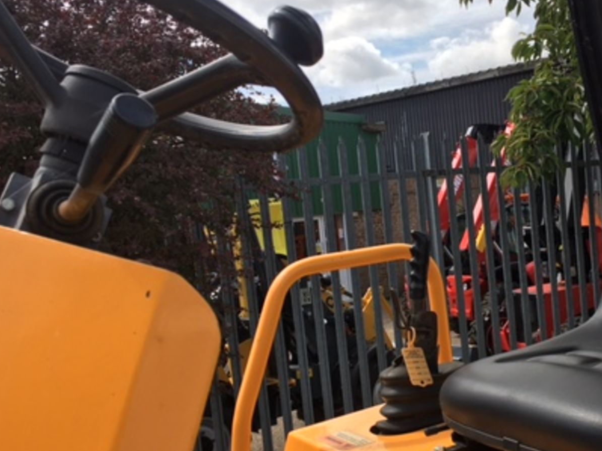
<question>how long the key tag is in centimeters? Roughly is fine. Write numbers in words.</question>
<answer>eight centimetres</answer>
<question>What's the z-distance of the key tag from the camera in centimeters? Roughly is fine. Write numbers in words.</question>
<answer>one hundred seventy-two centimetres</answer>
